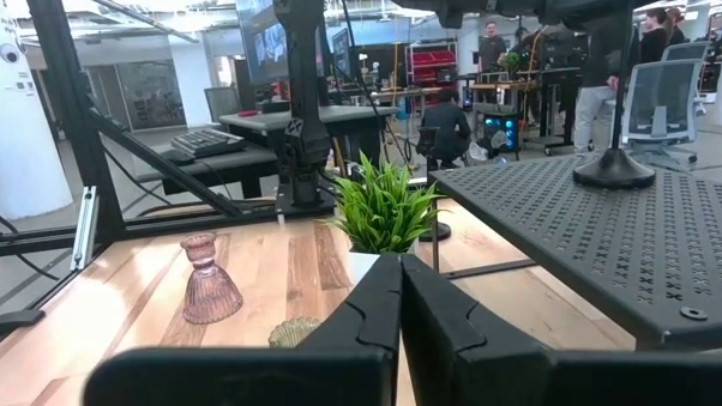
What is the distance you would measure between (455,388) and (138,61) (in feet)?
12.77

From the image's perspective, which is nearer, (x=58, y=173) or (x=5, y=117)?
(x=5, y=117)

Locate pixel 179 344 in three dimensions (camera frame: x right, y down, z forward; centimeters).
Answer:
(-18.4, 14.3, 39.2)

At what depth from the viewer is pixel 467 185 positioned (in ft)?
1.27

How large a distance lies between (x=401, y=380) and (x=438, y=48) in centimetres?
385.3

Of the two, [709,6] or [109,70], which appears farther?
[709,6]

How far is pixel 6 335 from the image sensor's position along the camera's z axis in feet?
1.41

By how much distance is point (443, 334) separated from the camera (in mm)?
63

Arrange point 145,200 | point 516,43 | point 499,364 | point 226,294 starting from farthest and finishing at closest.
point 516,43 > point 145,200 > point 226,294 > point 499,364

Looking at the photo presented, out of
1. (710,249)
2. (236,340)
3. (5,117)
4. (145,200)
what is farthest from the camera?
(5,117)

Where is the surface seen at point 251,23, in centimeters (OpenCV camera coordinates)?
(-36.7, -60.1, 129.5)

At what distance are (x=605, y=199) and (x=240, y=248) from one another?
494 mm

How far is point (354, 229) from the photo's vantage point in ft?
1.33

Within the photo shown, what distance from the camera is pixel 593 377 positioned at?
3.5cm

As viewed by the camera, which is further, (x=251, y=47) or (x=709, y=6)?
(x=709, y=6)

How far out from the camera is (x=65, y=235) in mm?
673

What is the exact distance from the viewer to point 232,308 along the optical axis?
44.1cm

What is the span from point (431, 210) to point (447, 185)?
33 mm

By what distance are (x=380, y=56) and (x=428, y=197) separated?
357.1cm

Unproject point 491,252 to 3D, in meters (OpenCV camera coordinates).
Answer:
(0.178, 0.067, 0.531)

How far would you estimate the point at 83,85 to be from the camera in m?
0.61

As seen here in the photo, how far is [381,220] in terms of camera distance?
1.279ft

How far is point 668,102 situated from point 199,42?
3.71 m
